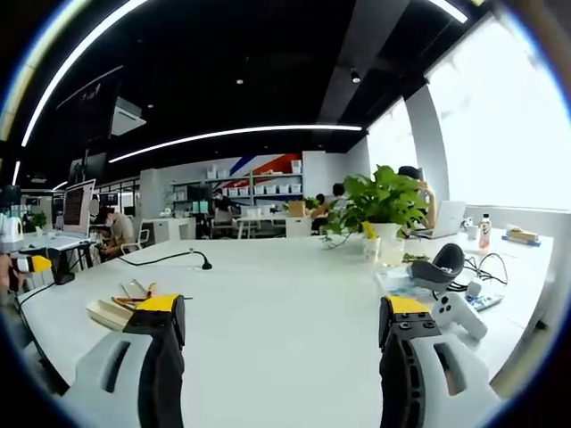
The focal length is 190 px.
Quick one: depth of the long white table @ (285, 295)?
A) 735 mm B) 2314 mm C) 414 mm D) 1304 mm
C)
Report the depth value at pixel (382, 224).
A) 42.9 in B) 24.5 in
B)
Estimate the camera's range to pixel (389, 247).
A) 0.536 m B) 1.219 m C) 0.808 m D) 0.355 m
A)
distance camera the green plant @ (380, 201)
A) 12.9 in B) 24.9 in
B)
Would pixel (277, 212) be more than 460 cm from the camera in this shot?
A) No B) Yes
A)
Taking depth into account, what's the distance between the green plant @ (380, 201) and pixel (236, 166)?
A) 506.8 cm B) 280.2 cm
A)
